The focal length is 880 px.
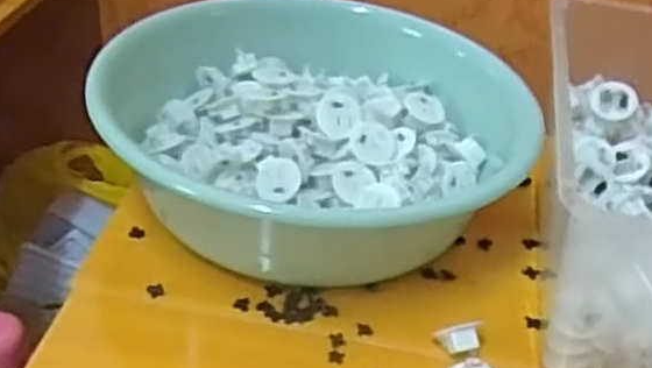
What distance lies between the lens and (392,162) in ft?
2.005

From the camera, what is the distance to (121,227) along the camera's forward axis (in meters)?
0.603

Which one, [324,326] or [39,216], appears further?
[39,216]

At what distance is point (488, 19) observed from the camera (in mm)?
993

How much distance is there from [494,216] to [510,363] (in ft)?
0.443

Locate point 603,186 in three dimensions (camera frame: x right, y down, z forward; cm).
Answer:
(18.7, 0.2, 59.4)

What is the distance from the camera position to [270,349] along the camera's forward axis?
522 mm

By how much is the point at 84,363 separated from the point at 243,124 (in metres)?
0.213

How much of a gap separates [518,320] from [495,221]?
9.4 centimetres

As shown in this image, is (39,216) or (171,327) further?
(39,216)

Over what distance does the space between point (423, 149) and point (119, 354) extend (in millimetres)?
265

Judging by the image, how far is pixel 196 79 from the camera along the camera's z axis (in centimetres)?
67.5

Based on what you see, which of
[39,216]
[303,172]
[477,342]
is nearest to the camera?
[477,342]

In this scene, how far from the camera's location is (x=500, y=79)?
2.053 ft

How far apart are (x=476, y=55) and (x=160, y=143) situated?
234 millimetres

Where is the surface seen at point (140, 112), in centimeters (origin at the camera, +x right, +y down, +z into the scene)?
(-12.9, -5.0, 61.2)

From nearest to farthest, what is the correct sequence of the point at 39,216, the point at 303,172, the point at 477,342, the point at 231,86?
the point at 477,342, the point at 303,172, the point at 231,86, the point at 39,216

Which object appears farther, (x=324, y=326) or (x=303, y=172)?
(x=303, y=172)

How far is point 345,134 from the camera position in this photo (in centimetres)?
61.5

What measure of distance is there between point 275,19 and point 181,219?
17.4 centimetres

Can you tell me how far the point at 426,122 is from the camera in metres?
0.649

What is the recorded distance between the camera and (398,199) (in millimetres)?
578

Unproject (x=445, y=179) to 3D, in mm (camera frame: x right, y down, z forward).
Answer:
(84, -3, 619)
